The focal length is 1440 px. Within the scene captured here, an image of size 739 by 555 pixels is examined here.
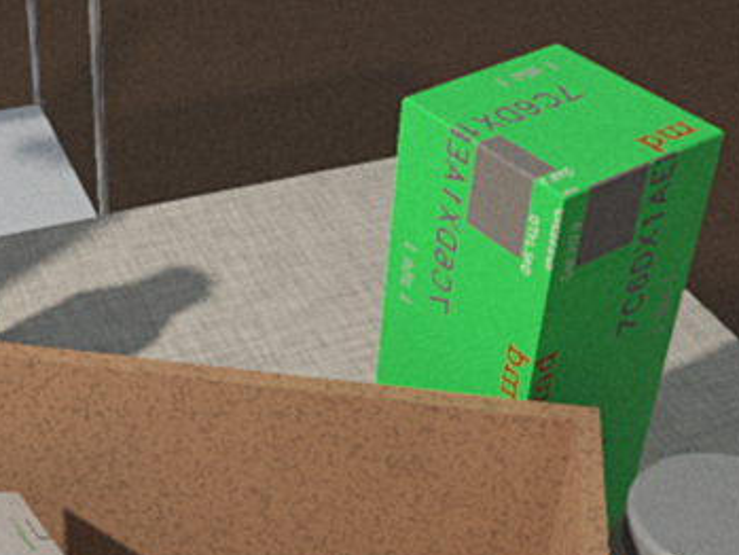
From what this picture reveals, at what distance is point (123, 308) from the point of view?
681mm

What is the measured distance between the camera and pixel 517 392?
473 mm

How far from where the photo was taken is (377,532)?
49.2cm

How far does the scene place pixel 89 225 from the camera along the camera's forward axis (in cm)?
73.6

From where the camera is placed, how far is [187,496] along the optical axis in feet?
1.61

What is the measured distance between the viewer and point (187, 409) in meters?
0.47

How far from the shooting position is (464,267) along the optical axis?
1.551 ft
